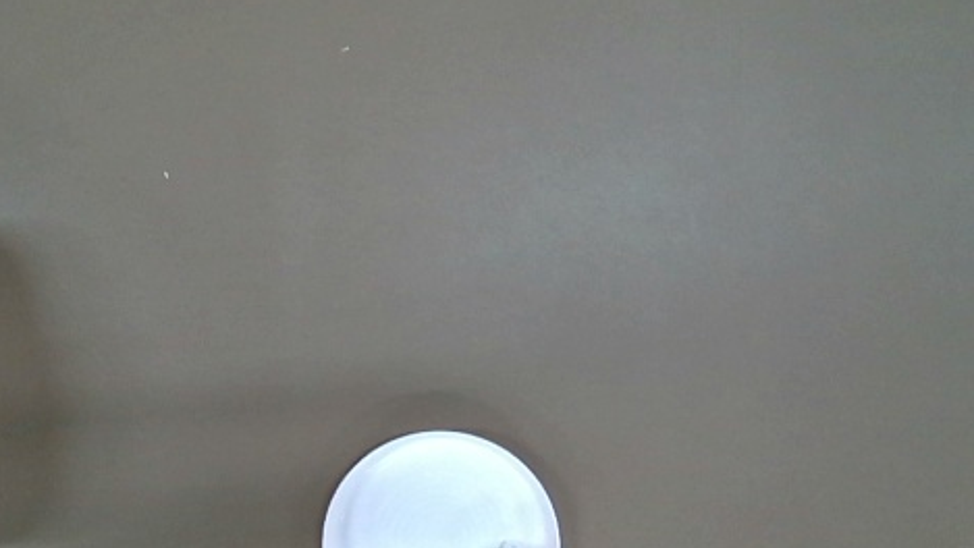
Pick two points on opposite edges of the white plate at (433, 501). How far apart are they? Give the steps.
Physical size ≈ 18.5 cm
Edge pixels: (322, 546), (559, 546)
Size in pixels = 559 - 322 = 237 px
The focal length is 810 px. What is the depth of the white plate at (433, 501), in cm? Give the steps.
Depth = focal length * physical size / size in pixels = 810 * 18.5 / 237 = 63.2 cm
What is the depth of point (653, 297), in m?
0.616
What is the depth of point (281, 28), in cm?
59.9
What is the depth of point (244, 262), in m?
0.619
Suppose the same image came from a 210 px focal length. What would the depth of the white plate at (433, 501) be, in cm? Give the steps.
Depth = focal length * physical size / size in pixels = 210 * 18.5 / 237 = 16.4 cm
